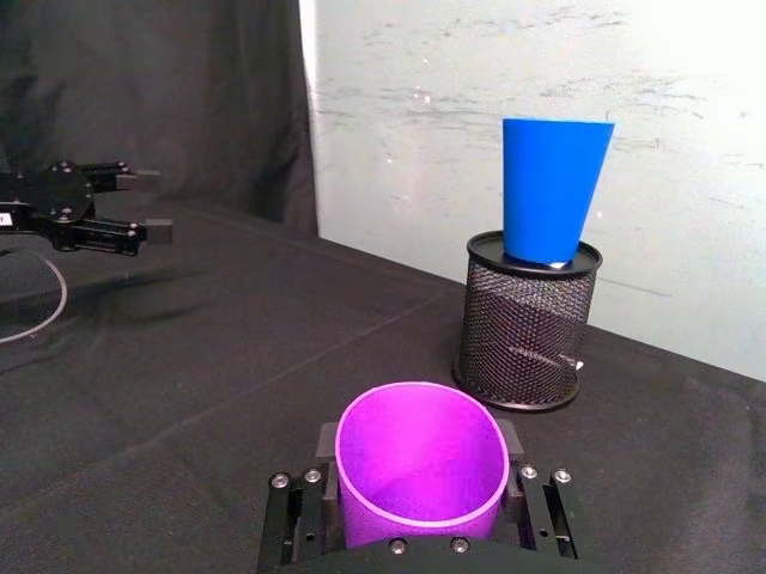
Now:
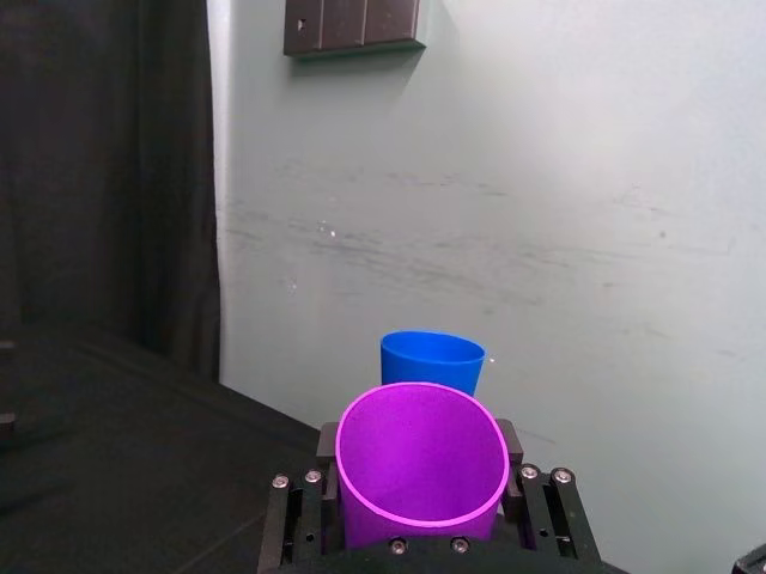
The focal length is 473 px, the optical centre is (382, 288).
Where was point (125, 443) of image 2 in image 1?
[254, 277]
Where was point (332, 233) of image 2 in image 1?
[426, 99]
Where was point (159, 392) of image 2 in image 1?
[276, 245]
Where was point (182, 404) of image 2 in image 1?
[298, 253]
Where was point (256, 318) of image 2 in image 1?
[353, 198]
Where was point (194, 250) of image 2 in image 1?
[290, 133]
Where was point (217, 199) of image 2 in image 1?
[308, 79]
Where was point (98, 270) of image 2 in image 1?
[207, 153]
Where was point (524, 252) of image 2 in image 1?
[643, 89]
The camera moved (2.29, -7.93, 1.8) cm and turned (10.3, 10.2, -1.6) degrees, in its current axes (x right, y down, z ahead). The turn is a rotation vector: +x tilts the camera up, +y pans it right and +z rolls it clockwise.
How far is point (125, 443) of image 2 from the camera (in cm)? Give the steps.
Match in image 1: (254, 277)
Lens distortion: small
With the camera's turn undone = (254, 277) rotated by (-10.3, -10.2, 1.6) degrees = (155, 360)
Parallax in y = 360 - 443 = -83 px
Pixels from centre = 360 - 288 = 72 px
Depth = (focal length · move down - pixels from centre · move ahead) / parallax = (473 · (-7.93) - 72 · 1.8) / (-83) = (-3750.89 - 129.6) / (-83) = -3880.49 / (-83) = 46.8 cm
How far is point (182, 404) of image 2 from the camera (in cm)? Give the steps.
Match in image 1: (298, 253)
Lens distortion: small
With the camera's turn undone = (298, 253) rotated by (-10.3, -10.2, 1.6) degrees = (207, 335)
Parallax in y = 335 - 404 = -69 px
Pixels from centre = 335 - 288 = 47 px
Depth = (focal length · move down - pixels from centre · move ahead) / parallax = (473 · (-7.93) - 47 · 1.8) / (-69) = (-3750.89 - 84.6) / (-69) = -3835.49 / (-69) = 55.6 cm
